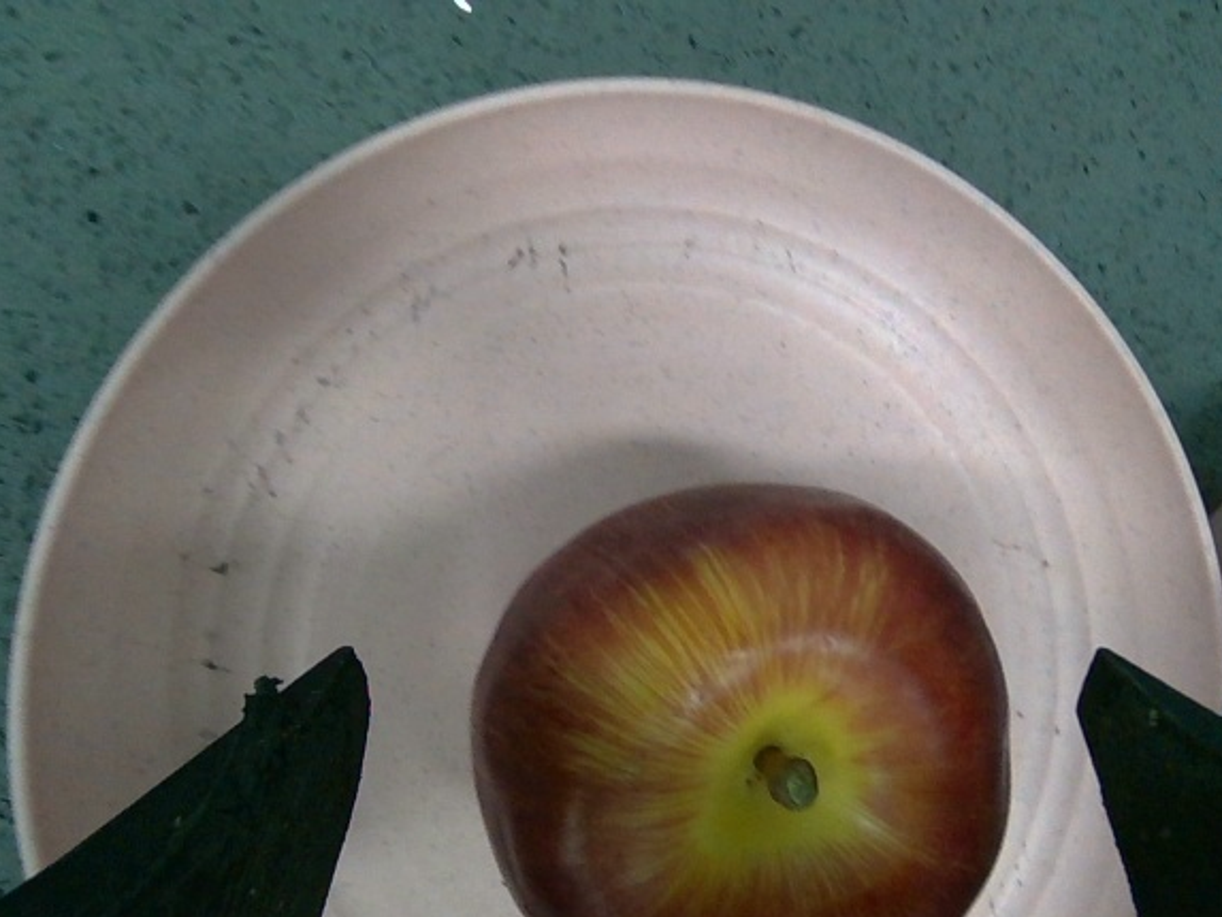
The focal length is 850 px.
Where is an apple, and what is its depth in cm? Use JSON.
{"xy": [743, 730], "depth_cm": 10.4}
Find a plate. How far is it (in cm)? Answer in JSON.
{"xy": [557, 303], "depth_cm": 17.6}
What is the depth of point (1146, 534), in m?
0.183
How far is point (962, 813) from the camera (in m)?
0.108
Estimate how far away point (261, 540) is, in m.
0.160
